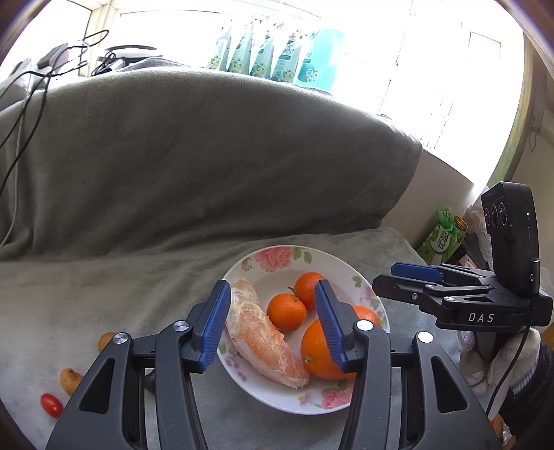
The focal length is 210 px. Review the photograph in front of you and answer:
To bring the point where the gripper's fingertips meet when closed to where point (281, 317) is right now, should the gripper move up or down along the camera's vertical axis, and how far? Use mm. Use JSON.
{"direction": "down", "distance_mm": 40}

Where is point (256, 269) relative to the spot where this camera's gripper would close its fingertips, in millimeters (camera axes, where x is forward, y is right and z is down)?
(86, -17, 6)

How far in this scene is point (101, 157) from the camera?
152 mm

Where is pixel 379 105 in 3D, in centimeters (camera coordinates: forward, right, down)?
(109.6, 69.7, -81.4)

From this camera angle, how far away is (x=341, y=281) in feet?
0.77

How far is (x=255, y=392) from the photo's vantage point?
0.12 meters

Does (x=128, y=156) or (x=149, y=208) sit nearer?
(x=128, y=156)

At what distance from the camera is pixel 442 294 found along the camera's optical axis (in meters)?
0.10

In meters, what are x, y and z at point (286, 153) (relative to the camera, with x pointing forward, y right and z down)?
(0.237, 0.015, -0.089)

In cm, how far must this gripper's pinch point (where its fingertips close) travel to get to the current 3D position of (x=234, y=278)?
7.6

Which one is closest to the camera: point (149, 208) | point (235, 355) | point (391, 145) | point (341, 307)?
point (341, 307)

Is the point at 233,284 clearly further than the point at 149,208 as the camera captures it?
No

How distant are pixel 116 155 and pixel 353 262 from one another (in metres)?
0.33

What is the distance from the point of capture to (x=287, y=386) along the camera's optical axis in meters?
0.14

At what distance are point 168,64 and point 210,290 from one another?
26.5 centimetres

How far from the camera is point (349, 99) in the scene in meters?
1.03

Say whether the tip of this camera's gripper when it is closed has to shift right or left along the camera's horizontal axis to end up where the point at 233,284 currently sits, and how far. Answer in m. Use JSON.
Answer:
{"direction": "left", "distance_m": 0.034}

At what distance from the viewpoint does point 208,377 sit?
0.465 feet

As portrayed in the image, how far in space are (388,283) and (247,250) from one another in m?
0.17

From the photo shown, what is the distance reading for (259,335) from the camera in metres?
0.14

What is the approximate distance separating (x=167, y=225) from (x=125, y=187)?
0.07 m

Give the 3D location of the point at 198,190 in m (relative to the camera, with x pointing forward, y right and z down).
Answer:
(0.227, -0.083, -0.044)

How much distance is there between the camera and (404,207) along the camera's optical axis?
1.481 ft

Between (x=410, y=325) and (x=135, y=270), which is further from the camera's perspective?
(x=410, y=325)

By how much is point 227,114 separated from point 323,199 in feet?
0.61

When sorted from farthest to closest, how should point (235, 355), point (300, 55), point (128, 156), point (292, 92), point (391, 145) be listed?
point (300, 55), point (391, 145), point (292, 92), point (128, 156), point (235, 355)

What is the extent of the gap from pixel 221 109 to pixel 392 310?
31.5cm
